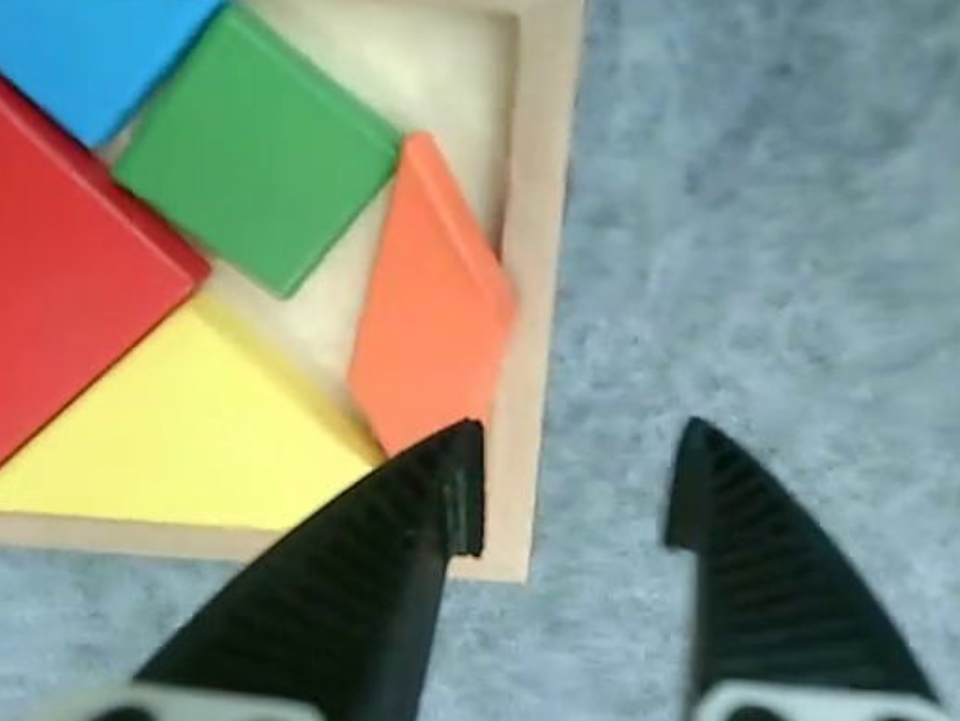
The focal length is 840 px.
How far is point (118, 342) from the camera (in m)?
0.15
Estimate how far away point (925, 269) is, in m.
0.15
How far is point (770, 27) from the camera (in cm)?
13.6
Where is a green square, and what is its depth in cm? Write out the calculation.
Position in the image: (256, 148)
Opposite edges: (189, 236), (322, 72)
Size in the image = sqrt((322 - 189)^2 + (236 - 72)^2) = 211 px
Real size ≈ 3.6 cm
Depth = focal length * real size / size in the image = 840 * 3.6 / 211 = 14.3 cm
